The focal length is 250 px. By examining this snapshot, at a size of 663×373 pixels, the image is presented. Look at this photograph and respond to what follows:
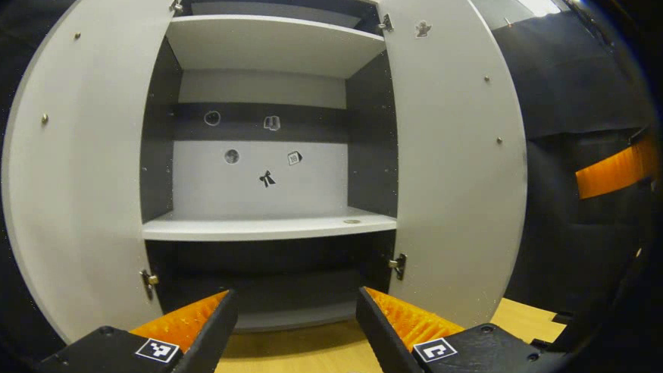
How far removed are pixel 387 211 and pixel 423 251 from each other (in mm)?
137

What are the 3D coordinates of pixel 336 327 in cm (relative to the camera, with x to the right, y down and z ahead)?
(2.2, 40.4, 52.5)

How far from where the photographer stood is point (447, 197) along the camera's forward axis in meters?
0.33

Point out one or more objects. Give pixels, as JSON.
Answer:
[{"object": "cabinet shelf", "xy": [269, 224]}]

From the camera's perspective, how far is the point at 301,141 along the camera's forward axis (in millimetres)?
631

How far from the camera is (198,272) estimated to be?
0.53 m

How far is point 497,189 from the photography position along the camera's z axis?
0.816ft

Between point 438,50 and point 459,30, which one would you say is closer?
point 459,30

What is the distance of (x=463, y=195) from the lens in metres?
0.30

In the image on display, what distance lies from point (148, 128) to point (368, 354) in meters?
0.67

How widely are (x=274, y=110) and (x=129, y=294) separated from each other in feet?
1.84

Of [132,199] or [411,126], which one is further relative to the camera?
[411,126]

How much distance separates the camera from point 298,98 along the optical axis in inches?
24.41

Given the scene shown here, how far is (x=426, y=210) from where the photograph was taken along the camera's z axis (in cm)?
37.8

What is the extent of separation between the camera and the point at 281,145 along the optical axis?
610mm

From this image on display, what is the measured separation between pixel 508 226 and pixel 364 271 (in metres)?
0.41

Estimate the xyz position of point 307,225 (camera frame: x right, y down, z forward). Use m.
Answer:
(-0.041, 0.077, 0.418)

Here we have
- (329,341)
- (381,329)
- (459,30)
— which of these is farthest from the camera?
(329,341)
